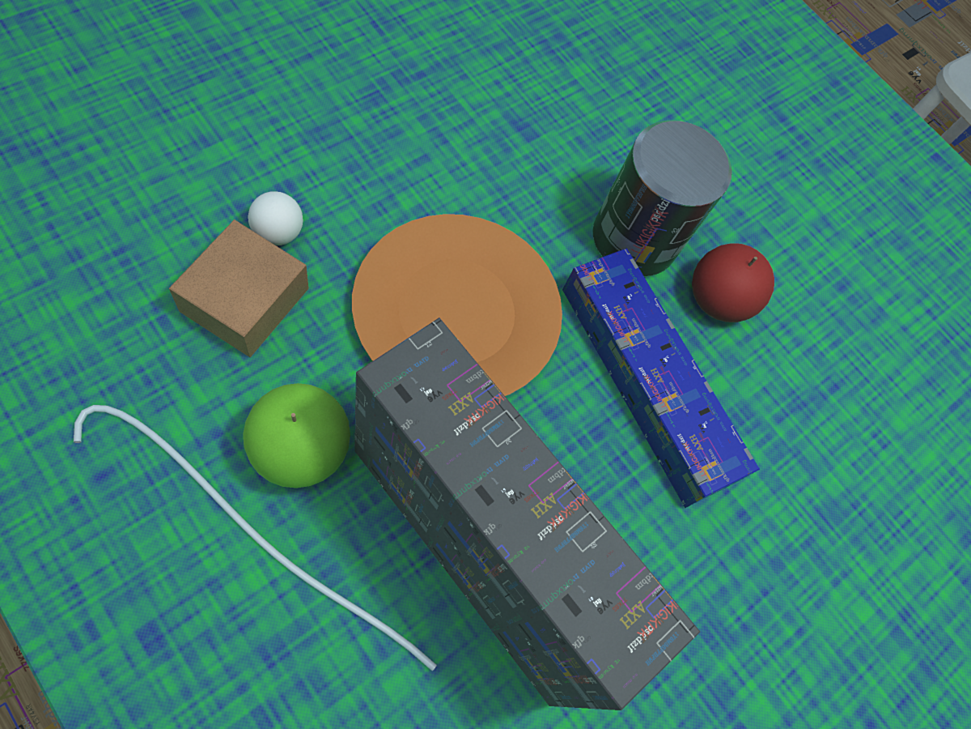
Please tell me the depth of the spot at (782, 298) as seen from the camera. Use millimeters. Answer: Approx. 656 millimeters.
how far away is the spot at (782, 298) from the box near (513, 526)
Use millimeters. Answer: Approx. 378 millimeters.
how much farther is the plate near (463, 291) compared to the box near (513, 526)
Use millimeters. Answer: Approx. 213 millimeters.
